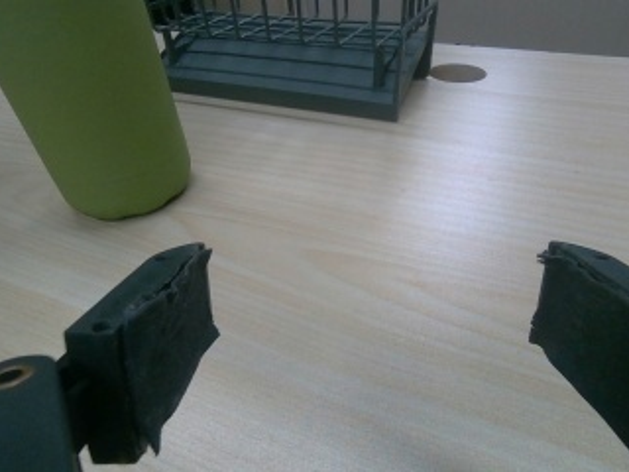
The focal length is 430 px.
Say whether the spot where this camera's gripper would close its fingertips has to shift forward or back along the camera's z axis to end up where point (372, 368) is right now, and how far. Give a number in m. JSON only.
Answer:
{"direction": "forward", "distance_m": 0.040}

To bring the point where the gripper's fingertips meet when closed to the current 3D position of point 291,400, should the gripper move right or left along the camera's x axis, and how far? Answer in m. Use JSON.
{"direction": "left", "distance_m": 0.022}

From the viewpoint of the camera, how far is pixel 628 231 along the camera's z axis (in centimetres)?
19.9

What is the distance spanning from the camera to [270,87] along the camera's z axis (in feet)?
1.087

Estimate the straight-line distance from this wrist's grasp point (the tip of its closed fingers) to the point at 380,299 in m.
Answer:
0.069

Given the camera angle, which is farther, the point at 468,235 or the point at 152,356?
the point at 468,235

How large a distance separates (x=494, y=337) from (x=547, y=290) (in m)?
0.074

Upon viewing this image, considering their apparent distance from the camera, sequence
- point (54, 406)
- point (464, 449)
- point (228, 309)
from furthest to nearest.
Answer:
1. point (228, 309)
2. point (464, 449)
3. point (54, 406)

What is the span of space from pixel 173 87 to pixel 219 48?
52mm

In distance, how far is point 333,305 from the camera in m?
0.176

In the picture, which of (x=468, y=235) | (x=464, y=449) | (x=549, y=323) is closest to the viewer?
(x=549, y=323)

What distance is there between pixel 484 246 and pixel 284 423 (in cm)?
12.1

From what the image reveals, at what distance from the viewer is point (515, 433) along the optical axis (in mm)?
130

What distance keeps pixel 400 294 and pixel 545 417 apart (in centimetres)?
6.8

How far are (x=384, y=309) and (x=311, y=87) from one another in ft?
0.682

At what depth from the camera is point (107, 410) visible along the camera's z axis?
0.216ft

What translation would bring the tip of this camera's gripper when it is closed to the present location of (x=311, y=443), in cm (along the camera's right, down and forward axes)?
(-1.5, 5.8, 2.1)

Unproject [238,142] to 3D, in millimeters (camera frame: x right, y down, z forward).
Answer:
(-51, -64, 294)

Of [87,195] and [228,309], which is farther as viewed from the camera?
[87,195]

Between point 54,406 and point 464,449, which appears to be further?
point 464,449

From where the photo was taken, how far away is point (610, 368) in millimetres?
73

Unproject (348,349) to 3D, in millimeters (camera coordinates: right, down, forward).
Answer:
(13, 42, 159)

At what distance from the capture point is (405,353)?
15.6cm

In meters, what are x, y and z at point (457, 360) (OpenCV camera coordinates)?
(0.052, 0.045, 0.152)

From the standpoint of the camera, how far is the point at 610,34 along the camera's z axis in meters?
1.275

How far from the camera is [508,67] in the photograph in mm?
382

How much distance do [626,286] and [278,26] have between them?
0.366m
